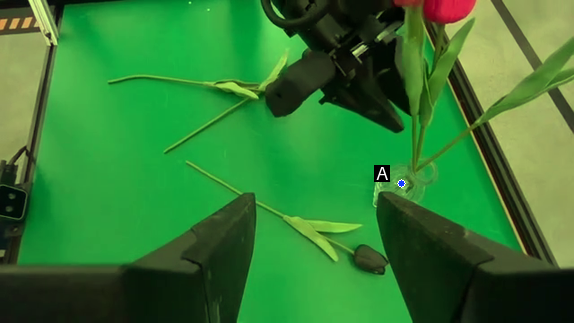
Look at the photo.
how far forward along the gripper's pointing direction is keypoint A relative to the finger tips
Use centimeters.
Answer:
About 27.0 centimetres
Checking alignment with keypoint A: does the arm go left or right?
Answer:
Right
